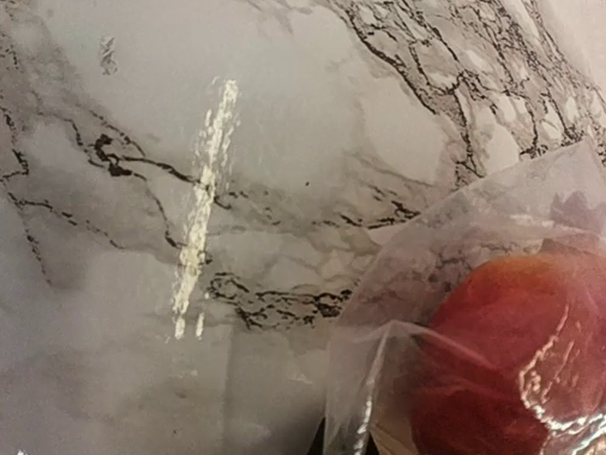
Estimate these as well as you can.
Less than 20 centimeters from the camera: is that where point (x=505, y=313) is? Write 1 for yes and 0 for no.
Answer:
1
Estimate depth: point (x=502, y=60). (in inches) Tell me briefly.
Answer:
The distance from the camera to point (x=502, y=60) is 5.0 inches.
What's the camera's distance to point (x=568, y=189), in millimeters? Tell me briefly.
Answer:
In this image, the depth of point (x=568, y=189) is roughly 149 millimeters.
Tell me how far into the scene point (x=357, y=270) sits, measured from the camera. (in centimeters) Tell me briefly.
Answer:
Seen from the camera, point (x=357, y=270) lies at a depth of 9.9 centimeters.
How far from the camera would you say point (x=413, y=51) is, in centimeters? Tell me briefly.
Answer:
Point (x=413, y=51) has a depth from the camera of 10.6 centimeters.
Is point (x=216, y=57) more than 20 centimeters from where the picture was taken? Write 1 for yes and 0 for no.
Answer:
0
